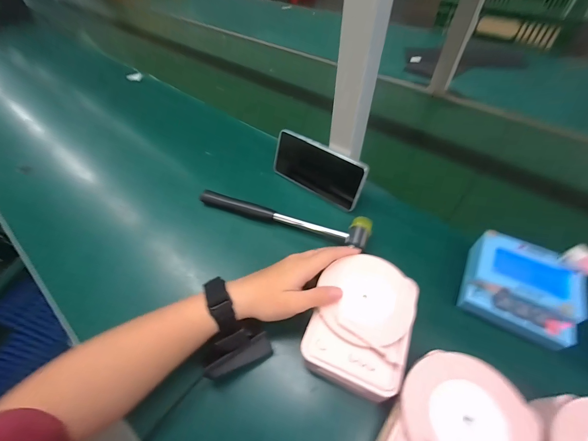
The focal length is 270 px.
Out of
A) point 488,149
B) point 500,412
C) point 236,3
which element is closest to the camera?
point 500,412

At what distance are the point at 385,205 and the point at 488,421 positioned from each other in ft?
0.97

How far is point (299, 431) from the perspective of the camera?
0.952 feet

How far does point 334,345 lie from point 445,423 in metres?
0.11

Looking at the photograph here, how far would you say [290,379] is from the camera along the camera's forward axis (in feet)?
1.01

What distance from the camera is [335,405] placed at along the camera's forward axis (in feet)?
0.96

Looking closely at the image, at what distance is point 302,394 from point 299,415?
0.066ft

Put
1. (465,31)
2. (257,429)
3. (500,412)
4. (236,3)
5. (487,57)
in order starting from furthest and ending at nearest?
(236,3), (487,57), (465,31), (257,429), (500,412)

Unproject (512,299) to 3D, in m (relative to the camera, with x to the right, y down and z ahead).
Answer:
(0.240, 0.087, 0.299)

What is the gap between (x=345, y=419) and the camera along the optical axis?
0.933 feet

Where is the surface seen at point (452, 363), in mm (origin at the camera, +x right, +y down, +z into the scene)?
(147, 133, 254)

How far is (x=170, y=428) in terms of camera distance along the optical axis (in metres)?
0.27

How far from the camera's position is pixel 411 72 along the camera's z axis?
0.76 m

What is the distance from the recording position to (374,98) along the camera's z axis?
0.72 meters

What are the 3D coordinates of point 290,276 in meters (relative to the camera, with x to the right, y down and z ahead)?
(-0.004, 0.061, 0.299)

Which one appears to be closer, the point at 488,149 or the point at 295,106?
the point at 488,149

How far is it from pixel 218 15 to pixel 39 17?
2.542 ft

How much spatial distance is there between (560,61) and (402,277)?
1144mm

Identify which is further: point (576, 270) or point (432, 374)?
point (576, 270)

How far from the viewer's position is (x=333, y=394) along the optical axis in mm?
297

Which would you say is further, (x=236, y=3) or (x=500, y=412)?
(x=236, y=3)

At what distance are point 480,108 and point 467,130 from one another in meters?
0.06

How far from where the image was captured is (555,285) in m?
0.30
